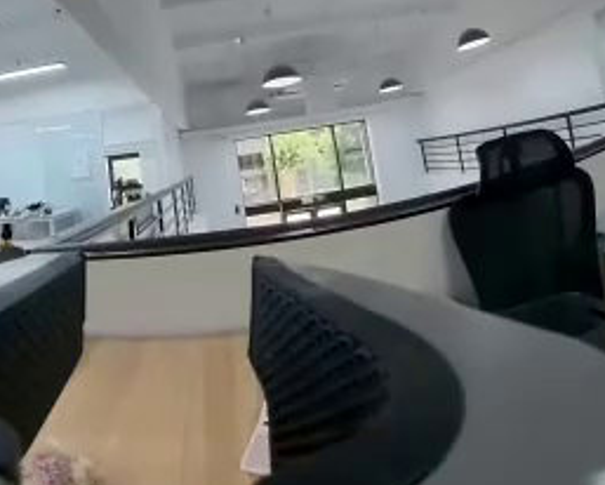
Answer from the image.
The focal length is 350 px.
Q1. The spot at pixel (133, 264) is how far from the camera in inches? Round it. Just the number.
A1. 40

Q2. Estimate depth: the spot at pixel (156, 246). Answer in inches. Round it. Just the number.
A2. 42

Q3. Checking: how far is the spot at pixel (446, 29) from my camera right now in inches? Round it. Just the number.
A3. 251

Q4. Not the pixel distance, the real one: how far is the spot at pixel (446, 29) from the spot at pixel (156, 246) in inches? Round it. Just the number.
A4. 292

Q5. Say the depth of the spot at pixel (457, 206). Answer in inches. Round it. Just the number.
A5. 46

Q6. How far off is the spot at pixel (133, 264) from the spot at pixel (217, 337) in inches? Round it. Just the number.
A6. 13

